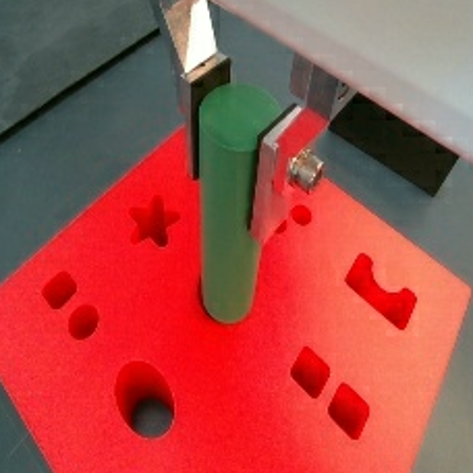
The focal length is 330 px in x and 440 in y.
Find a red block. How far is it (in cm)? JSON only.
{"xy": [320, 403], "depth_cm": 17.6}
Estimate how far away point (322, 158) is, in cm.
34.0
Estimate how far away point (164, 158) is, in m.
0.260
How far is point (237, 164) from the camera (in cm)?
12.1
